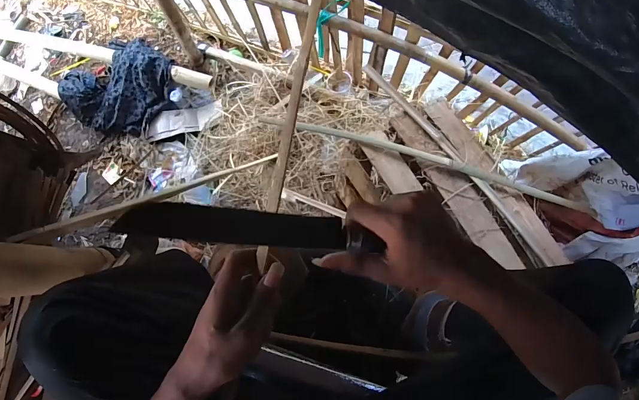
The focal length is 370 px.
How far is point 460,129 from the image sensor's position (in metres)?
0.933

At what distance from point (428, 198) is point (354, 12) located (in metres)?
0.700

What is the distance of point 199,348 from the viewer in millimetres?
262

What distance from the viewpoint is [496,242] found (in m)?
0.811

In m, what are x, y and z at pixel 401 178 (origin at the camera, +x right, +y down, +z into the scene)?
(0.198, -0.050, 0.866)

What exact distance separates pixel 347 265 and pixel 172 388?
0.182 meters

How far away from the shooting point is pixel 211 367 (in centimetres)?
25.7

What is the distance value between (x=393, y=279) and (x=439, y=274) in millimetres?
42

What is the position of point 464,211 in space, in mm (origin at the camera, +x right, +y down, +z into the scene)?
(350, 30, 839)

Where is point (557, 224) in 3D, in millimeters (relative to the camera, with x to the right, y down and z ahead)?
(766, 88, 995)

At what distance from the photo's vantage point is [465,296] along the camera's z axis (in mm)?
306

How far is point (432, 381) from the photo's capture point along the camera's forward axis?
0.518 meters

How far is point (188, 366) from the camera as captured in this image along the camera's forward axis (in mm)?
260

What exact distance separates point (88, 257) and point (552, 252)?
102.4cm

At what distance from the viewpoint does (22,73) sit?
1272 millimetres

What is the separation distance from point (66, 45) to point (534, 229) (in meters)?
1.967

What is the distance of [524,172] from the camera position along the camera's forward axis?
99.3cm
